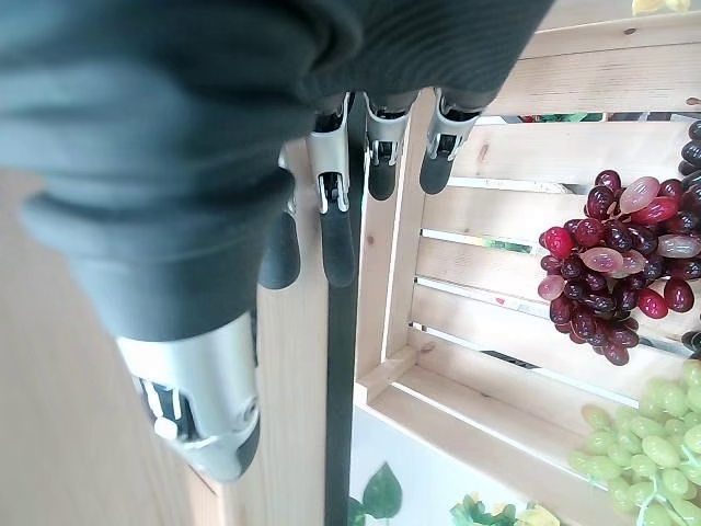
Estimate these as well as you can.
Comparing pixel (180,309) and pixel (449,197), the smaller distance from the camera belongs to pixel (180,309).
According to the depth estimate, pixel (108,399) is 10cm from the camera.
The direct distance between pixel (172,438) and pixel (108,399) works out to 5cm.
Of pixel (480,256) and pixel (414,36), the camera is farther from pixel (480,256).
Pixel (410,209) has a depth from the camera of 38cm.
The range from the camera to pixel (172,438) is 7cm.
